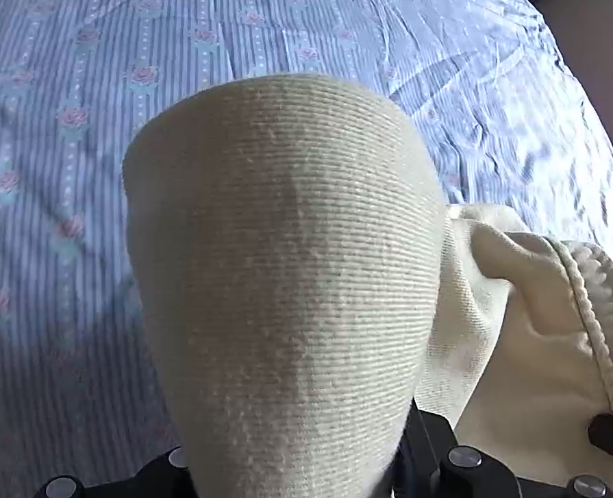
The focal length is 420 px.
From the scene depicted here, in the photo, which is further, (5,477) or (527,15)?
(527,15)

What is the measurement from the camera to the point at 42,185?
0.772 feet

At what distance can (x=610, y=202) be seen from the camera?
0.605m

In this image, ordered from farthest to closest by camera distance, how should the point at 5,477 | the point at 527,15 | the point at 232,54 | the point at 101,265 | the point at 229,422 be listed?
1. the point at 527,15
2. the point at 232,54
3. the point at 101,265
4. the point at 5,477
5. the point at 229,422

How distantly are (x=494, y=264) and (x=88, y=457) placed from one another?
239 mm

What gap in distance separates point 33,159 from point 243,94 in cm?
24.5

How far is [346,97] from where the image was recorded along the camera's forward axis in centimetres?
7.2

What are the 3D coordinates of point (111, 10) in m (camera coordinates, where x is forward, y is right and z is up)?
(0.296, -0.171, 0.209)

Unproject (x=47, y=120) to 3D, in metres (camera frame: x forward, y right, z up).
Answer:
(0.249, -0.183, 0.093)

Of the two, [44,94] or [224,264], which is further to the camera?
[44,94]

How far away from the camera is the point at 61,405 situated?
0.659ft

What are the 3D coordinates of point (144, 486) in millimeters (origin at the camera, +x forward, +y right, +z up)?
(68, -32, -45)

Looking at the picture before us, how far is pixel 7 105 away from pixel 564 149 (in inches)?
27.88

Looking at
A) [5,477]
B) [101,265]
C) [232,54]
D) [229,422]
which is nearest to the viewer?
[229,422]

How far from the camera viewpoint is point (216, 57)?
1.063ft

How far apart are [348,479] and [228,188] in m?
0.056

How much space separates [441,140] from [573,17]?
1671mm

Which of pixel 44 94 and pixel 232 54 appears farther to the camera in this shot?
pixel 232 54

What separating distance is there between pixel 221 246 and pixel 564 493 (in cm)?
8.1

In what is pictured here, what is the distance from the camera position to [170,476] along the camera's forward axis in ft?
0.236

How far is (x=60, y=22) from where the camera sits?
27.4 centimetres

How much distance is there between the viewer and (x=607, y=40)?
1251mm

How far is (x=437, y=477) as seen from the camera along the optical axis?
0.072 meters
